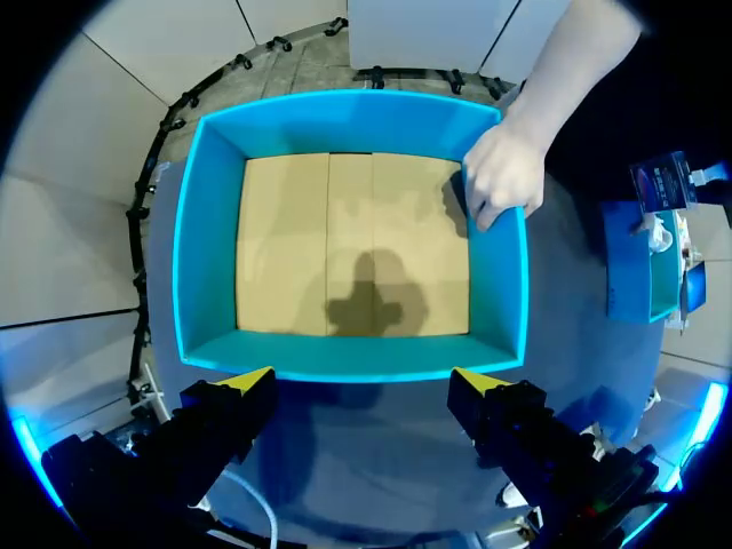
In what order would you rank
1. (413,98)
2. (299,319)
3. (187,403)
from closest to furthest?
(187,403) < (413,98) < (299,319)

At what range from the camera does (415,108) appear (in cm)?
22.5

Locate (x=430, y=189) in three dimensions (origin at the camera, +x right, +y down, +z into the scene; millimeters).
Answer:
(100, -137, 339)

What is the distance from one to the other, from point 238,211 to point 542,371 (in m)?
0.61

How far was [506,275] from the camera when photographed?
0.24 meters

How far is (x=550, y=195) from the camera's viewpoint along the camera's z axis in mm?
348

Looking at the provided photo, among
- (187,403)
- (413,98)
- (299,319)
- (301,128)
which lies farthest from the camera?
(299,319)

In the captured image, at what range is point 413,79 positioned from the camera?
1.12 metres

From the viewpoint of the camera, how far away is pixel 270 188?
337mm

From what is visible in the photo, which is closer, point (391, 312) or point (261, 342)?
point (261, 342)

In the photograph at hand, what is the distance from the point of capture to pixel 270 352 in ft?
0.83

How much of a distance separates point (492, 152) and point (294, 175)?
0.28 metres

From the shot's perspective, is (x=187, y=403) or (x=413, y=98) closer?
(x=187, y=403)

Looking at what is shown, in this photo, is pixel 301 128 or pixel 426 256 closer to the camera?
pixel 301 128

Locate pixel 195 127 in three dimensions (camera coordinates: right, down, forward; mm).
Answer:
(-1149, -1035, 1091)

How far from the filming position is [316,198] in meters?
0.34

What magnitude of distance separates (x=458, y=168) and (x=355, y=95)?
209 mm

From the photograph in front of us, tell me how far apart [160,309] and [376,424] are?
447mm

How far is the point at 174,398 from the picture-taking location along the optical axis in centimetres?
34.0

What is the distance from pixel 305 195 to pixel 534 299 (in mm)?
417

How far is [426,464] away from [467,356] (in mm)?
282

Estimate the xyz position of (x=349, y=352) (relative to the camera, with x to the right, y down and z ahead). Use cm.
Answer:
(-1.7, 8.4, 27.1)

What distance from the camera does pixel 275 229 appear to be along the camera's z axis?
339mm
